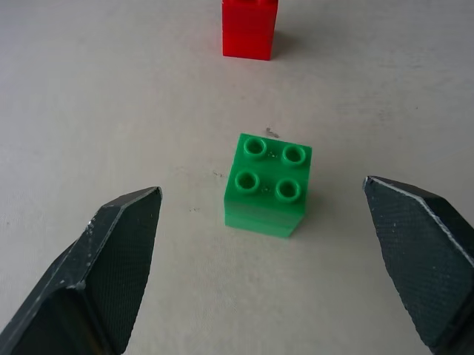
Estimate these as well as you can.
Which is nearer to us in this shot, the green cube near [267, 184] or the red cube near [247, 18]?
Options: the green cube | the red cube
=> the green cube
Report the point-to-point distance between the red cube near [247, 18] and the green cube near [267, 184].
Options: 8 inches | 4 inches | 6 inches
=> 4 inches
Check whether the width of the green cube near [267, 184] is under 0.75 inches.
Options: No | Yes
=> No
